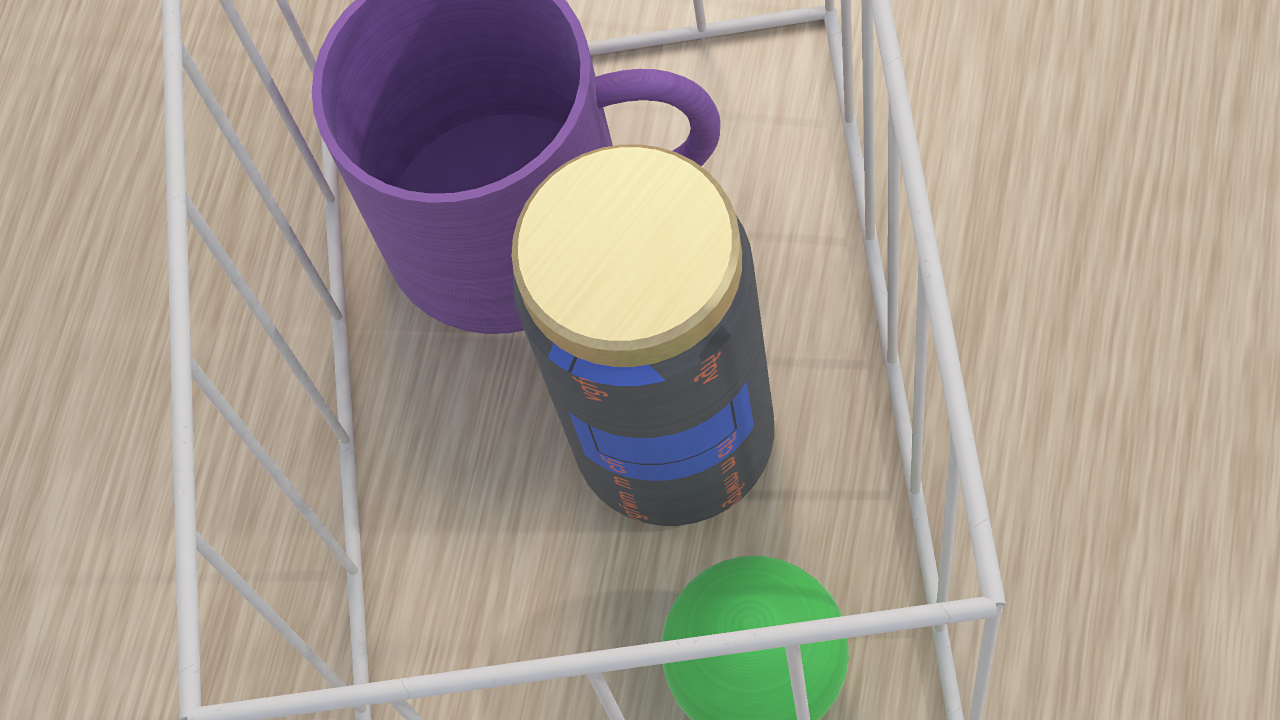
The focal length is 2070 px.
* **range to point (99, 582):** 27.1in.
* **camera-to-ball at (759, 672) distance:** 23.5in.
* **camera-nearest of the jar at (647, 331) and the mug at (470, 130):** The jar.
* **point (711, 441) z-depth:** 24.0in.
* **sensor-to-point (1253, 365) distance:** 26.6in.
